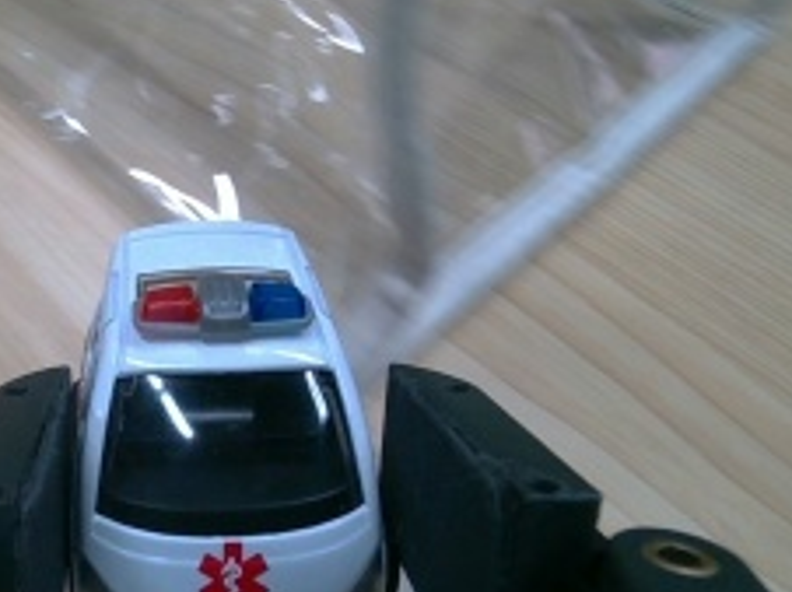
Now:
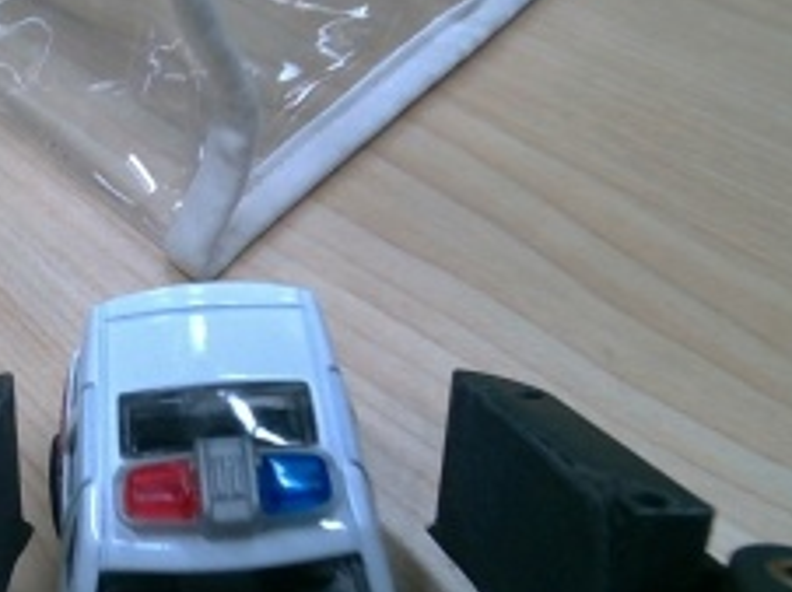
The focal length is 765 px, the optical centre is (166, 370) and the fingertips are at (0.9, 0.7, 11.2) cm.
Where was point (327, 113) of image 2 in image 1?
[467, 252]
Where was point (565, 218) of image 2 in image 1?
[681, 382]
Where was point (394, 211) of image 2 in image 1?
[520, 358]
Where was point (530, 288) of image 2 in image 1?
[652, 453]
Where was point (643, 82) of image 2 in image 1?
[748, 247]
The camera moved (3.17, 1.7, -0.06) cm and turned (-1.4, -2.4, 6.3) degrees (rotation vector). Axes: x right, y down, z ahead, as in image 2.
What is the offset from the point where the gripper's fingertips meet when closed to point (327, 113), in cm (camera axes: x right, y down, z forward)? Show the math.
In image 1: (467, 252)
Lens distortion: small
With the camera's turn undone = (467, 252) rotated by (1.4, 2.4, -6.3) degrees = (490, 196)
Shift in x = 490 - 327 = 163 px
Pixels from centre = 490 - 166 = 324 px
Depth = (focal length * move right - pixels from centre * move ahead) / shift = (765 * 3.17 - 324 * (-0.06)) / 163 = (2425.05 - (-19.44)) / 163 = 2444.49 / 163 = 15.0 cm
Right of the camera = (x - centre x) * depth / focal length = (327 - 166) * 15.0 / 765 = 3.2 cm
Down from the camera = (y - centre y) * depth / focal length = (113 - 370) * 15.0 / 765 = -5.0 cm
From the fingertips = (right, down, depth) - fingertips = (3.2, -5.0, 15.0) - (0.9, 0.7, 11.2) = (2.3, -5.7, 3.8) cm
Between the fingers? no
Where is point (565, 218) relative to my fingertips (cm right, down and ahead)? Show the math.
In image 1: (681, 382)
Lens distortion: small
With the camera's turn undone = (681, 382) rotated by (1.4, 2.4, -6.3) degrees = (726, 303)
Shift in x = 726 - 565 = 161 px
Pixels from centre = 726 - 166 = 560 px
Depth = (focal length * move right - pixels from centre * move ahead) / shift = (765 * 3.17 - 560 * (-0.06)) / 161 = (2425.05 - (-33.6)) / 161 = 2458.65 / 161 = 15.3 cm
Right of the camera = (x - centre x) * depth / focal length = (565 - 166) * 15.3 / 765 = 8.0 cm
Down from the camera = (y - centre y) * depth / focal length = (218 - 370) * 15.3 / 765 = -3.0 cm
From the fingertips = (right, down, depth) - fingertips = (8.0, -3.0, 15.3) - (0.9, 0.7, 11.2) = (7.1, -3.7, 4.1) cm
Between the fingers? no
